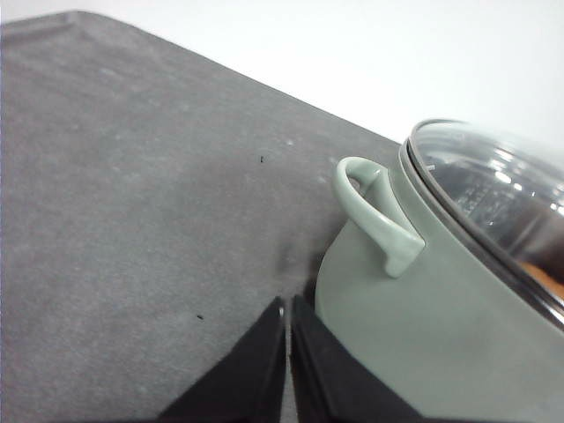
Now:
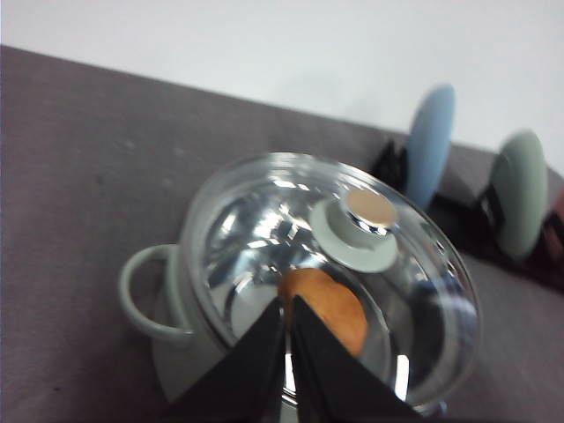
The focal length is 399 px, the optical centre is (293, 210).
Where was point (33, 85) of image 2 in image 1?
[214, 82]
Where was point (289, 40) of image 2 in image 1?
[454, 88]
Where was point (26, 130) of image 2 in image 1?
[204, 108]
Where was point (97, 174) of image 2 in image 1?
[259, 154]
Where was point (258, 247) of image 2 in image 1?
hidden
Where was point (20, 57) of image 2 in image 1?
[206, 63]
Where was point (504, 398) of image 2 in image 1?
out of view
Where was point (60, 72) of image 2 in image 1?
[236, 81]
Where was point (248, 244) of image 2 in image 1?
hidden
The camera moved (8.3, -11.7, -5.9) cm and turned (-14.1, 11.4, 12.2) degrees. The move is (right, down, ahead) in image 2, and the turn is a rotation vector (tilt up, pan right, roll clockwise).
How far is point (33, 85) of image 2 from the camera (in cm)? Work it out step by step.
In image 1: (214, 82)
Lens distortion: small
Corrected for the turn = (214, 82) rotated by (14.1, -11.4, -12.2) degrees = (69, -19)
Disparity in y = -19 - 85 = -104 px
Pixels from centre = -19 - 210 = -229 px
Depth = (focal length * move down - pixels from centre * move ahead) / disparity = (399 * (-11.7) - (-229) * (-5.9)) / (-104) = (-4668.3 - 1351.1) / (-104) = -6019.4 / (-104) = 57.9 cm
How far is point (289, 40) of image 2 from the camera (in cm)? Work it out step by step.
In image 1: (454, 88)
Lens distortion: small
Corrected for the turn = (454, 88) rotated by (14.1, -11.4, -12.2) degrees = (340, -46)
Disparity in y = -46 - 40 = -86 px
Pixels from centre = -46 - 210 = -256 px
Depth = (focal length * move down - pixels from centre * move ahead) / disparity = (399 * (-11.7) - (-256) * (-5.9)) / (-86) = (-4668.3 - 1510.4) / (-86) = -6178.7 / (-86) = 71.8 cm
